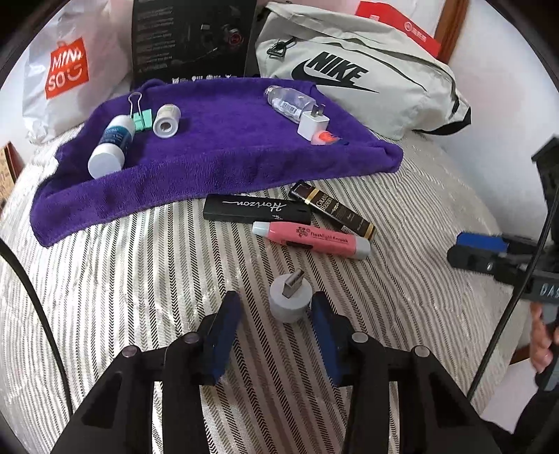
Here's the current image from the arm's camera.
If the wrist camera rolled 180 degrees about its lens axis, on which side of the white charger would the mint binder clip appear, right or left?
A. right
B. left
Answer:
A.
To crop the pink flashlight tube out of this picture while leaving the tape roll in, which edge, left or right, should the crop come from?
A. right
B. left
Answer:
A.
If your gaze crosses the photo side to side and lands on the pink flashlight tube later than the white-blue bottle near <112, 143>, which edge is it heading toward, left or right?
A. left
B. right
Answer:
B.
If I push the tape roll from its left side, will it move away from the centre or toward the centre of the photo?
A. away from the centre
B. toward the centre
Answer:
B.
Which way should I push the white charger to get it farther from the white-blue bottle near <112, 143>: left or right, from the camera's view?
A. left
B. right
Answer:
B.
A puck slides from the grey Nike bag near <367, 70> horizontally toward the right border of the image. Will it go over the image's central vertical line?
A. no
B. yes
Answer:
A.
